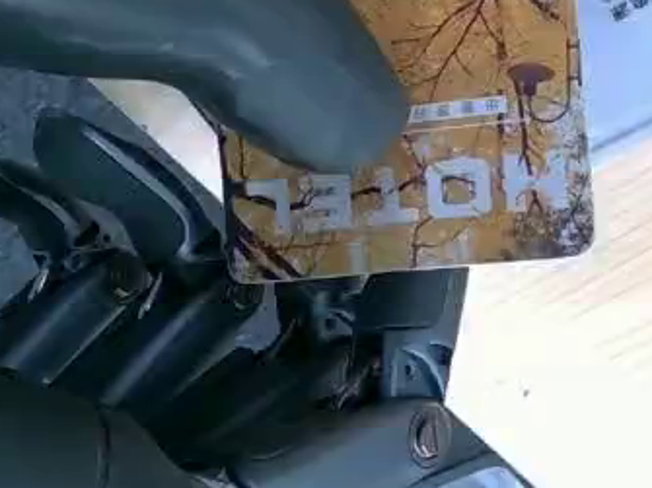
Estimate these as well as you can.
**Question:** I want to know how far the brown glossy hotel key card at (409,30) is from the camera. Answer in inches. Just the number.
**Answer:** 4.4

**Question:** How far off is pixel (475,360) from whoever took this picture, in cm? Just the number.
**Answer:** 24.1

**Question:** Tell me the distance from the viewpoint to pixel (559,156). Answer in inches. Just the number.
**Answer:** 4.5

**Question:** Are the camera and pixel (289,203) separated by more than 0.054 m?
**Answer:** Yep

